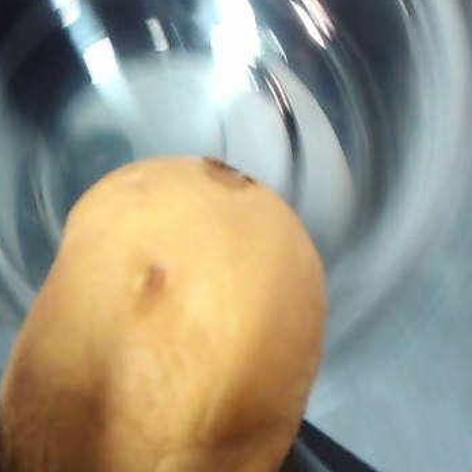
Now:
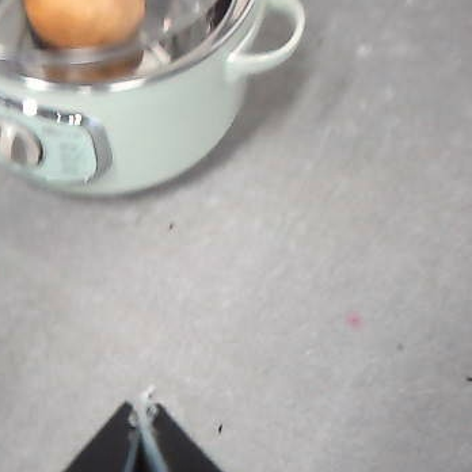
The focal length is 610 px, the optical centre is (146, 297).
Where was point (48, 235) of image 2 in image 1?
hidden
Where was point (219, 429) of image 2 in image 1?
out of view
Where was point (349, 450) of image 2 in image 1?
out of view
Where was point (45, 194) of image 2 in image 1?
hidden
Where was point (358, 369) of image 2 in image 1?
out of view
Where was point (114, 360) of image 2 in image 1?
out of view
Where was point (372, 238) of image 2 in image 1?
out of view
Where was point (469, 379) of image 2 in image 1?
out of view
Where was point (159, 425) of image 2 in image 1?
on the gripper
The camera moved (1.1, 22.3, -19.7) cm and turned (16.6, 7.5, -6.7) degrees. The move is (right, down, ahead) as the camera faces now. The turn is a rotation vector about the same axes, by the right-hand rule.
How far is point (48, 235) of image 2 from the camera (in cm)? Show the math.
In image 1: hidden, so can't triangulate
Estimated depth ≈ 49.1 cm
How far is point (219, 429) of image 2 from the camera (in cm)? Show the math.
In image 1: out of view, so can't triangulate
Estimated depth ≈ 43.1 cm
